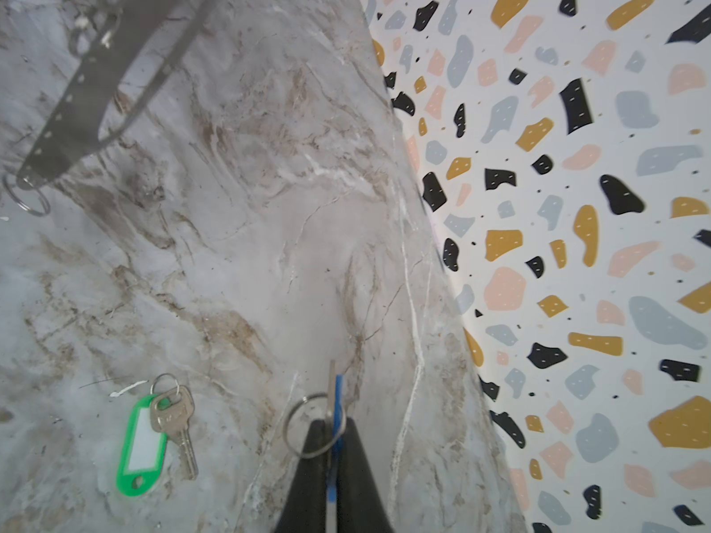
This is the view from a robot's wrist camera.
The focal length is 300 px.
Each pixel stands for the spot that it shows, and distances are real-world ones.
Let me check the distance from the spot at 627,355 to the spot at 190,272. Round it. Write numbers in words. forty-seven centimetres
Camera-to-spot at 484,422 range? Round it. Write numbers in words. forty-two centimetres
Could you estimate how far the spot at 627,355 is from the camera? Round it. Write numbers in words. thirty-seven centimetres
What's the straight distance from the spot at 677,438 over to the spot at 235,394? Round it. Write numbers in words. forty-six centimetres
If I'm looking through this camera, how far away is the spot at 677,438? Round it. Write numbers in words. thirty-five centimetres
